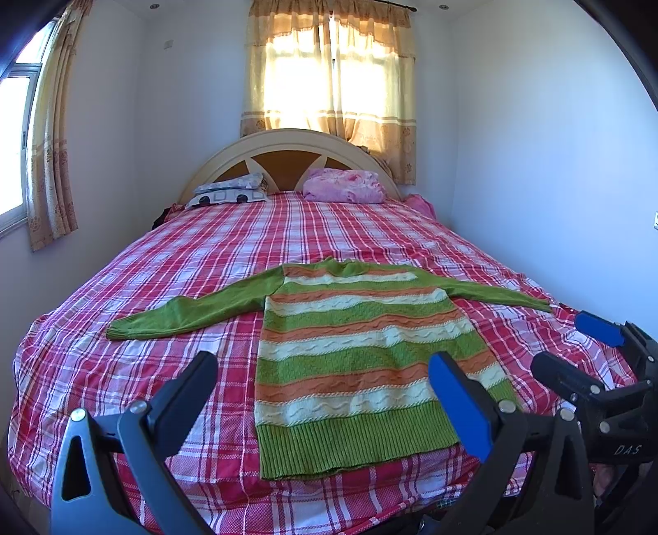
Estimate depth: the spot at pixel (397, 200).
81 inches
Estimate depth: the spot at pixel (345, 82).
63 inches
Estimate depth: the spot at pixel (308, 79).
62 inches
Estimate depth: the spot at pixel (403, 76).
63 inches
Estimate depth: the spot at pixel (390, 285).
23 inches
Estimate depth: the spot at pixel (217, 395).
12 inches
